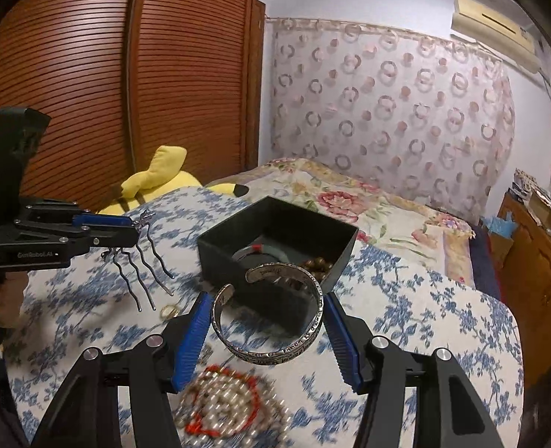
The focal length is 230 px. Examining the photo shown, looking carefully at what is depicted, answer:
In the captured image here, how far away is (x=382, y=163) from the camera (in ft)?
5.996

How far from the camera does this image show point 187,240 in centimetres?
30.7

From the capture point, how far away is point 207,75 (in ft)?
2.998

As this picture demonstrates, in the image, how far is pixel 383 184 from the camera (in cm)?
189.8

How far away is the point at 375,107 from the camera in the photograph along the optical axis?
164.4 centimetres

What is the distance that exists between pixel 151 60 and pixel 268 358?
1.022 m

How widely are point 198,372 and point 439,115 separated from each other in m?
2.125

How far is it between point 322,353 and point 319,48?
227.8cm

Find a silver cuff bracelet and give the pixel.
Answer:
(268,316)

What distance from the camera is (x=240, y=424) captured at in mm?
110

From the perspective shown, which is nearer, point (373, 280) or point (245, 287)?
point (245, 287)

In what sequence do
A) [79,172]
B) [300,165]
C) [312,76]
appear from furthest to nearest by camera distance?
[312,76] > [300,165] > [79,172]

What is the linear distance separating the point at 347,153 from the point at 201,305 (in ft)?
6.885

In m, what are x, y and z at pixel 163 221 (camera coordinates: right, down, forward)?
(-0.186, -0.006, 0.350)

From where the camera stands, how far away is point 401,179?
1787mm

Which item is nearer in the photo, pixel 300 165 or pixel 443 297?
pixel 443 297

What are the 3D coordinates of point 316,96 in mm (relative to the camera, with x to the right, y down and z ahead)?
(381, -1178, 1863)

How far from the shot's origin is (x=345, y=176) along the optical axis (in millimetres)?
1391
